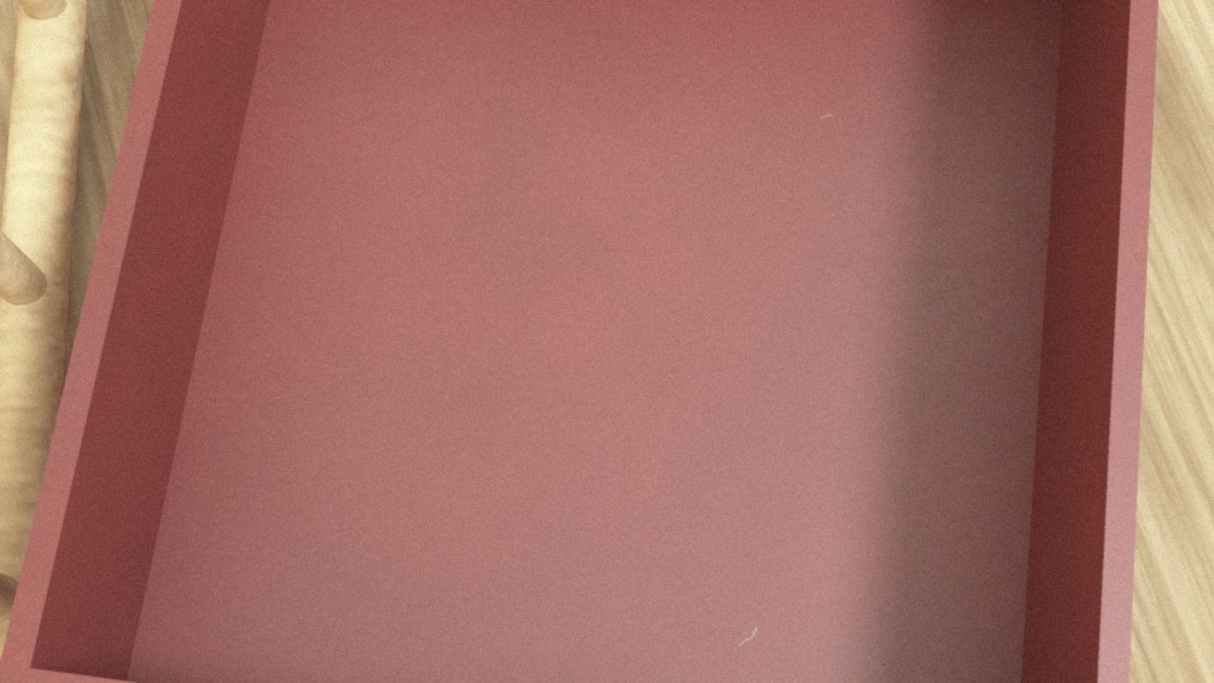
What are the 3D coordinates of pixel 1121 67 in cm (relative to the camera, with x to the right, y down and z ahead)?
(7.5, -4.0, 24.4)

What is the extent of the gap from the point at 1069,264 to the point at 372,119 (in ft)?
0.387

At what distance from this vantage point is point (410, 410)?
10.67 inches

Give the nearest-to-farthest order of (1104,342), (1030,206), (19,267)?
(1104,342)
(19,267)
(1030,206)

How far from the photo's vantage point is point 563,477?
268 mm

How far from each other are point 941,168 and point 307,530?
121 millimetres

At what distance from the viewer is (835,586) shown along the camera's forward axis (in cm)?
26.3

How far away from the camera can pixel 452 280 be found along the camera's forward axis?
0.910 ft

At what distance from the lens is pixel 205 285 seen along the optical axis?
10.80 inches

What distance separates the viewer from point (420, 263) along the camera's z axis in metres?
0.278

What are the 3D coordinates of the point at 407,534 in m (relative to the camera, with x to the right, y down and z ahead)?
(-0.032, 0.031, 0.265)

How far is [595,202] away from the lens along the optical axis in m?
0.281

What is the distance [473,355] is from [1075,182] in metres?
0.100

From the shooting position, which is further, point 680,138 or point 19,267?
point 680,138

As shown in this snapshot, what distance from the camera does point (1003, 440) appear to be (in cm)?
26.9

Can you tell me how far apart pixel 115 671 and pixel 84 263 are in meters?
0.071

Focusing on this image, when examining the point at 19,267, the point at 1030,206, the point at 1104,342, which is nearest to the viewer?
the point at 1104,342

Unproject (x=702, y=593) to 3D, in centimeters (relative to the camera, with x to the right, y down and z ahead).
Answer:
(1.5, 4.0, 26.2)

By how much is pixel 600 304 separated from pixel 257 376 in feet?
0.188

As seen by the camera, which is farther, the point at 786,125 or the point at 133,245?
the point at 786,125

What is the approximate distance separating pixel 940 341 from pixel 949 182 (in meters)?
0.028

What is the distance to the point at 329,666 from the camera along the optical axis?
0.851ft
